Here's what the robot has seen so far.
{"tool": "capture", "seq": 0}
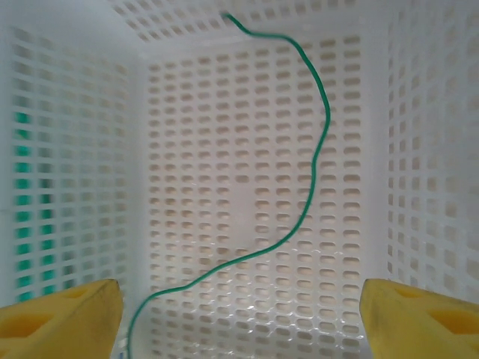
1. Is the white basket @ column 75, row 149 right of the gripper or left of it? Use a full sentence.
Relative to the end effector, the white basket @ column 75, row 149 falls on the left.
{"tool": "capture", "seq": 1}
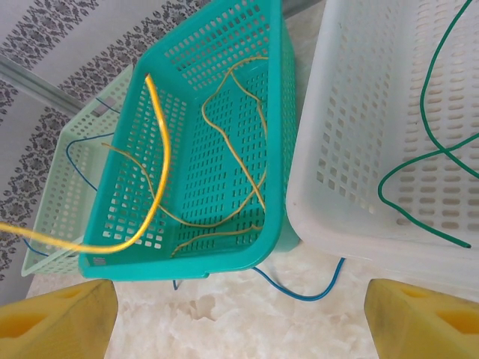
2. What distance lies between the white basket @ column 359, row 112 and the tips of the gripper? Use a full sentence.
The gap from the gripper tips to the white basket @ column 359, row 112 is around 204 millimeters.
